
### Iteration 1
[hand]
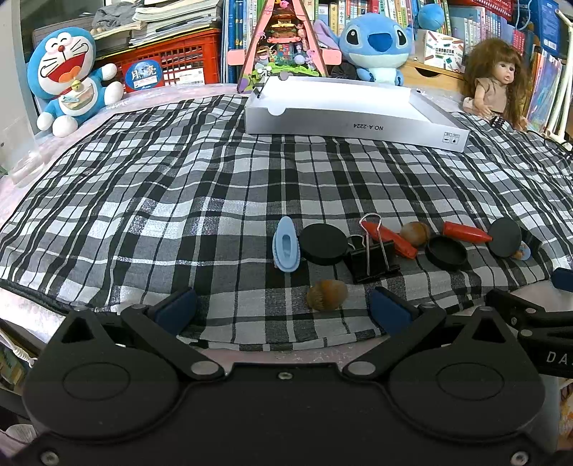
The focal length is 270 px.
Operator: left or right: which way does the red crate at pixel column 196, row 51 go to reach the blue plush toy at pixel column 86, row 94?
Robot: left
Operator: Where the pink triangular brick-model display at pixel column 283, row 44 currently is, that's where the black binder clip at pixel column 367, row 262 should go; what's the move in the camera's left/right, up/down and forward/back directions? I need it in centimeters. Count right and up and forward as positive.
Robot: (-5.3, 36.0, 25.9)

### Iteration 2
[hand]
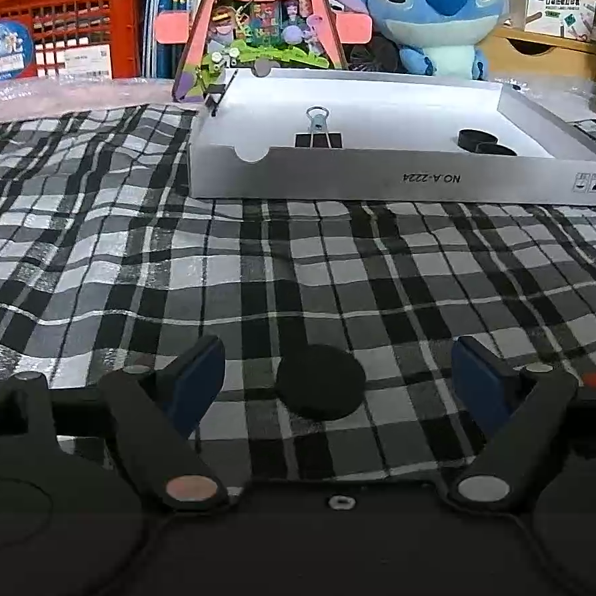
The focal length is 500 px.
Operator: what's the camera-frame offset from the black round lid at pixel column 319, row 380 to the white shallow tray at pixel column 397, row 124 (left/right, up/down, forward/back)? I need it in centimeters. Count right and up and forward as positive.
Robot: (5.7, 14.4, 25.3)
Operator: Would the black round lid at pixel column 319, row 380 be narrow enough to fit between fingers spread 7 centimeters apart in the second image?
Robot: yes
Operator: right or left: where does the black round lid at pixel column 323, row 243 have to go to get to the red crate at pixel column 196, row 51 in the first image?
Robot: left
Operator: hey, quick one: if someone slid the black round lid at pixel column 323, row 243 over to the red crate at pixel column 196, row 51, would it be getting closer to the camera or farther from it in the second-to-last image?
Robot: farther
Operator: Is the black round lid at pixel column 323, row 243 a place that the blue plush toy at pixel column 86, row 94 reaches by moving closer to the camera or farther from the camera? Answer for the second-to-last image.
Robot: closer
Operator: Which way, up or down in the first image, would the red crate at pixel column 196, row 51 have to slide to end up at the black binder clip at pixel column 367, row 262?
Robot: down
